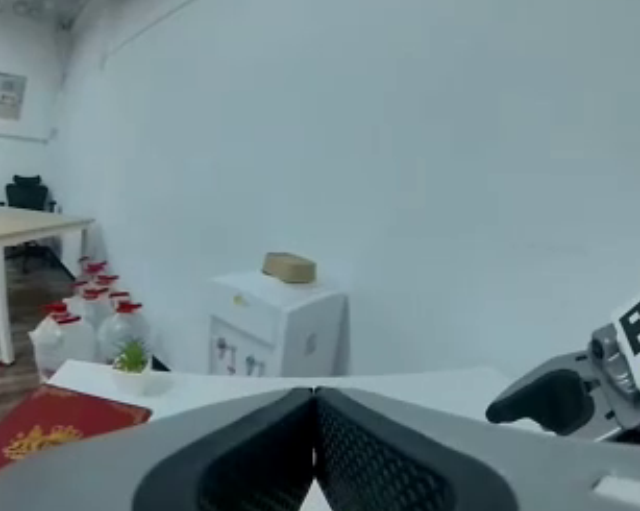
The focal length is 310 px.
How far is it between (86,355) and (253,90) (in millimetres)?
1407

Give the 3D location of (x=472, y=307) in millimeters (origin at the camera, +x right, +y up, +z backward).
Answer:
(391, -138, -766)

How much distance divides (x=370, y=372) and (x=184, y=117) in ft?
4.650

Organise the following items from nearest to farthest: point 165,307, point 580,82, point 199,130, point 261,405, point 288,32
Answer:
point 261,405, point 580,82, point 288,32, point 199,130, point 165,307

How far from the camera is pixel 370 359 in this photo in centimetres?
94.1

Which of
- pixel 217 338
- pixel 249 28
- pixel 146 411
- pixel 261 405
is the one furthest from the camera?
pixel 249 28

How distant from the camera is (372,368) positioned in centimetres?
93.8

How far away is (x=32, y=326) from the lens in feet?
5.606

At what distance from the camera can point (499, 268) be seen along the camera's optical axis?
721 millimetres

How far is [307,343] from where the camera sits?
0.830 m

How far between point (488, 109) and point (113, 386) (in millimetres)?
994

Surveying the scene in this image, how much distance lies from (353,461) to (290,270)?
0.766 m

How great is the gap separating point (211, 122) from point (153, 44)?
39.23 inches

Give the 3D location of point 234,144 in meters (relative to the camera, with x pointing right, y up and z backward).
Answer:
(-0.351, 0.450, -1.213)

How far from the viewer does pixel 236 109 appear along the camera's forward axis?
1200 mm

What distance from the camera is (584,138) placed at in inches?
22.84

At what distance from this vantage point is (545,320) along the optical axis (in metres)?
0.667

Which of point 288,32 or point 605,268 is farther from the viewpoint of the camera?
point 288,32

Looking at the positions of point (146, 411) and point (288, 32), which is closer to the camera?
point (146, 411)

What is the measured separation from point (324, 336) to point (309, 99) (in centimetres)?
77.7

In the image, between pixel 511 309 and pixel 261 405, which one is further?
pixel 511 309

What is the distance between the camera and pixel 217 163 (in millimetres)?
1277

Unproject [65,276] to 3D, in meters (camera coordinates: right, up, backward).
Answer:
(-2.588, -0.255, -2.711)
